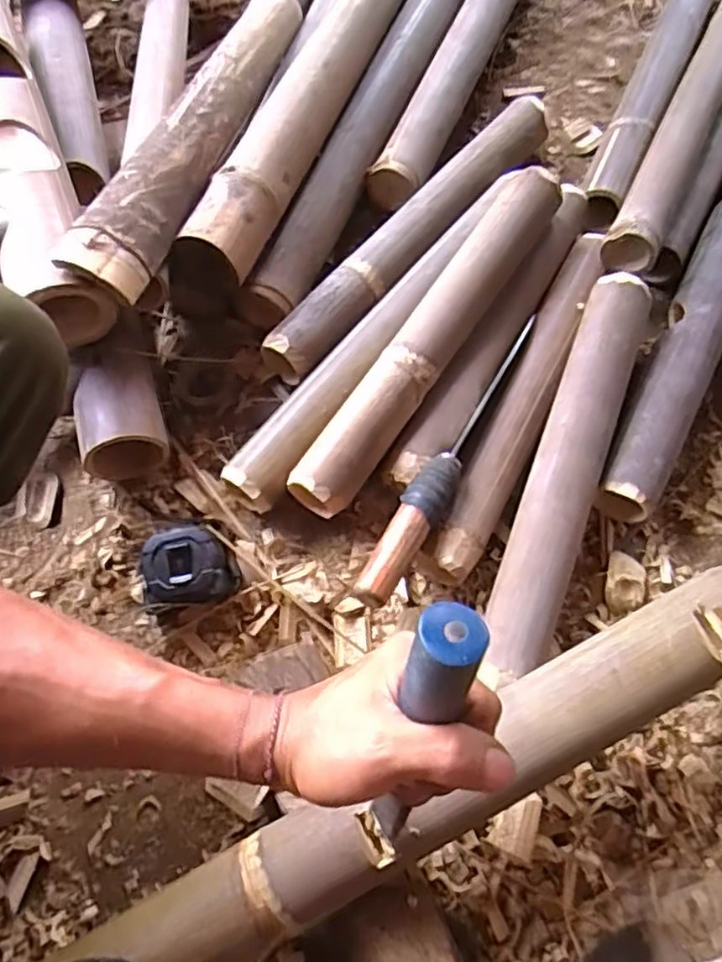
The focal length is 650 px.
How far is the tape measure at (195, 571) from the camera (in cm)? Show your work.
Endpoints: (140, 575), (238, 575)
True size ≈ 8.3 cm
Size in the image = 238 − 140 = 98 px
Depth = focal length × true size / size in the image = 650 × 8.3 / 98 = 55.1 cm
